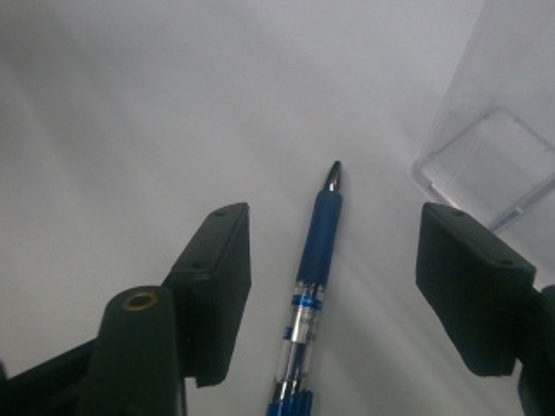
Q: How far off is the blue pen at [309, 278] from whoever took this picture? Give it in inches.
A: 5.5 inches
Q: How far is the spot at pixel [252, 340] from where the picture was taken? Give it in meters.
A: 0.143 meters
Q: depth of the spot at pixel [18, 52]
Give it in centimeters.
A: 21.0 centimeters
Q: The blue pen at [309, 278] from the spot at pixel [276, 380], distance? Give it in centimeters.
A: 3.7 centimeters
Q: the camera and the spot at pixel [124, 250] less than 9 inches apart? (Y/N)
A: Y
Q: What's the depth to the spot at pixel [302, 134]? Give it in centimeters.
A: 17.5 centimeters
